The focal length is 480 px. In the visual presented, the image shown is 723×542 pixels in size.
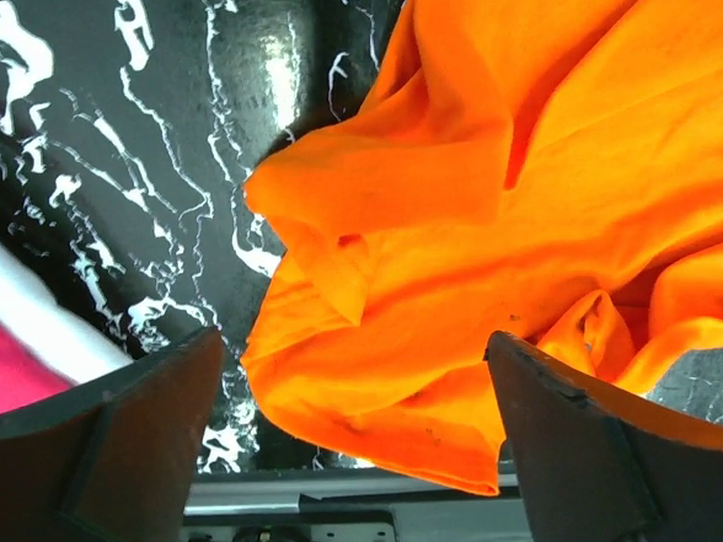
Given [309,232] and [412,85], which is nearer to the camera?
[412,85]

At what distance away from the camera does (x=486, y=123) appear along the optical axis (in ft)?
0.550

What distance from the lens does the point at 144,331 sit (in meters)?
0.281

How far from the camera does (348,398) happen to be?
0.266m

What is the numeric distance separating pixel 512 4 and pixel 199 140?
14.1 cm

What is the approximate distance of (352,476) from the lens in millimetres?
347

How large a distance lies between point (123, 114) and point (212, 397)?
0.144m

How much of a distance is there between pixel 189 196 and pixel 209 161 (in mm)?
22

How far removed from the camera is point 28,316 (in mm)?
226

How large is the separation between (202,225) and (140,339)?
0.304 feet

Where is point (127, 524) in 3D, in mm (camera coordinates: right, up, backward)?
(-44, -47, -88)

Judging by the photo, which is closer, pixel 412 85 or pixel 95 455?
pixel 95 455

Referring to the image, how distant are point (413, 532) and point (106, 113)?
359 millimetres

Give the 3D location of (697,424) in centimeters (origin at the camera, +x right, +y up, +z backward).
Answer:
(5.6, -2.6, -7.9)

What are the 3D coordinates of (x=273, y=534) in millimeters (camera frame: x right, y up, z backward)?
(-68, -203, -365)

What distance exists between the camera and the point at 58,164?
0.746 ft

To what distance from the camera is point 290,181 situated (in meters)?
0.193

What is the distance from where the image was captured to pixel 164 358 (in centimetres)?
11.3

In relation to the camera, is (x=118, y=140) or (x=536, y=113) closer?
(x=536, y=113)

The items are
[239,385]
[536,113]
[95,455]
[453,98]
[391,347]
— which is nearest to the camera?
[95,455]

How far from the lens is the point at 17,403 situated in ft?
0.768

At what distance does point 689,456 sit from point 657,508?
0.012 metres

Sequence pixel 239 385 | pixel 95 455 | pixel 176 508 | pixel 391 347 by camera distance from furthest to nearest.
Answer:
pixel 239 385
pixel 391 347
pixel 176 508
pixel 95 455
